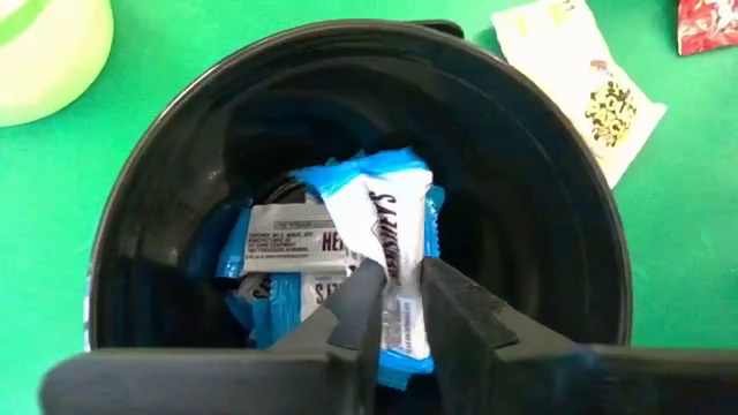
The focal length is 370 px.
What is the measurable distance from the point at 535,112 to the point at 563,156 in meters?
0.017

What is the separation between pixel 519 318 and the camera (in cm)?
6.9

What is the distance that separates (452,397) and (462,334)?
0.058 feet

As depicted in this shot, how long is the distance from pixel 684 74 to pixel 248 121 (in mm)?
320

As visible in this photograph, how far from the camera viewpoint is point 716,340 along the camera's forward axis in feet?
0.849

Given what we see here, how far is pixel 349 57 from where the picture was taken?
0.112m

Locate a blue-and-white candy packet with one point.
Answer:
(388, 219)

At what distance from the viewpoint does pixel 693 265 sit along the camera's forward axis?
0.261 meters

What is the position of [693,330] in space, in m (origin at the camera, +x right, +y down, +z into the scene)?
(0.223, 0.083, 0.256)

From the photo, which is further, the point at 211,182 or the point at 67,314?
the point at 67,314

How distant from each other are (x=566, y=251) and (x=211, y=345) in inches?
5.24

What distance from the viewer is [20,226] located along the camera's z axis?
0.180 m

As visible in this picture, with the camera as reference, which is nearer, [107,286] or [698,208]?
[107,286]

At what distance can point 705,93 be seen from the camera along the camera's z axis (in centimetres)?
27.7

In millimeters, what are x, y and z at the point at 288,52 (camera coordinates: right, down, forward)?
(-23, -43, 102)

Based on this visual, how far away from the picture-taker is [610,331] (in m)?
0.112

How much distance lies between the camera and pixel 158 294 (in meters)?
0.111

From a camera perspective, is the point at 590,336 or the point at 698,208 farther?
the point at 698,208
